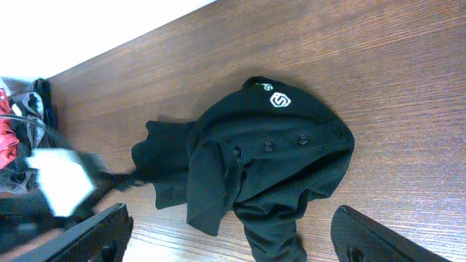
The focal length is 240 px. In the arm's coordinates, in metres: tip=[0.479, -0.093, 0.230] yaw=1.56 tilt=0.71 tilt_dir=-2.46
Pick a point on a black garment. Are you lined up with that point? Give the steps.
Black garment: pixel (253, 160)
Spot straight below the gripper: (316, 176)
Offset right in the image ≈ -0.072 m
Offset up in the image ≈ 0.017 m
Image right, in the arm's axes = (cos(yaw), sin(yaw)) = (cos(1.56), sin(1.56)) = (0.011, 1.000)
Image up, in the arm's axes = (-sin(yaw), cos(yaw)) = (-1.000, 0.011)
Move = offset right * image right + offset up * image up = -0.072 * (0.011, 1.000) + 0.017 * (-1.000, 0.011) = (-0.018, -0.072) m
Target = tip + move = (0.479, -0.093) + (-0.018, -0.072) = (0.461, -0.165) m
Distance to move = sqrt((-0.018)^2 + (-0.072)^2) = 0.074 m
Lined up (within 0.02 m)? 0.074 >= 0.02, so no
